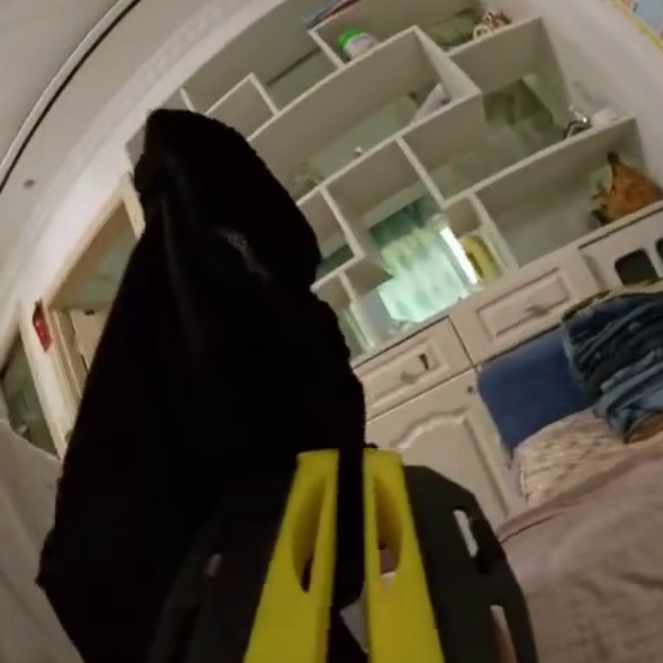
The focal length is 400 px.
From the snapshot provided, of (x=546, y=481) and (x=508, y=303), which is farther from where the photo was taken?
(x=508, y=303)

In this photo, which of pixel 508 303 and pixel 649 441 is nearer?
pixel 649 441

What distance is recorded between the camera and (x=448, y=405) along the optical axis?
1636 mm

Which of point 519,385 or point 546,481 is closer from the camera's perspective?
point 546,481

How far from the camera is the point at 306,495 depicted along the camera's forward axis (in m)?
0.092

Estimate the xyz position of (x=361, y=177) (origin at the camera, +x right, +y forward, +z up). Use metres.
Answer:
(0.135, 2.003, 0.783)

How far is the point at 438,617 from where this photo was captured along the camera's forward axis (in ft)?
0.187

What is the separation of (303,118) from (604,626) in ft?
8.155

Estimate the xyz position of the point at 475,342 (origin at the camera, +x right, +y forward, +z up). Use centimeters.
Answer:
(58.7, 158.7, -2.7)

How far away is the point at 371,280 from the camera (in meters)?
2.141

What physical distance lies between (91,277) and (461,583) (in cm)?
370.7

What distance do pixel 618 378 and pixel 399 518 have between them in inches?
33.13

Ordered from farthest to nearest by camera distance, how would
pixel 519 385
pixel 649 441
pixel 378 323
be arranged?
pixel 378 323 > pixel 519 385 > pixel 649 441

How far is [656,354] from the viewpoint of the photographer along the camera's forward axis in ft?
2.135

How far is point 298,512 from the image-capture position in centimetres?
8.6

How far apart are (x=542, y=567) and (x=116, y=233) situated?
3.280 m

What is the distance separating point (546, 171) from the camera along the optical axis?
5.615ft

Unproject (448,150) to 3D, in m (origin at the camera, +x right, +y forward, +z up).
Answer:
(0.586, 2.034, 0.991)

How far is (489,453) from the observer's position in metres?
1.542

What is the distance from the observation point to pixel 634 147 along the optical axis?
1530 mm

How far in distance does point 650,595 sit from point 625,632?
0.159ft

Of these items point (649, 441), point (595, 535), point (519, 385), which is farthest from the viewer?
point (519, 385)

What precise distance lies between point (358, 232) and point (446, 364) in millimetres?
808
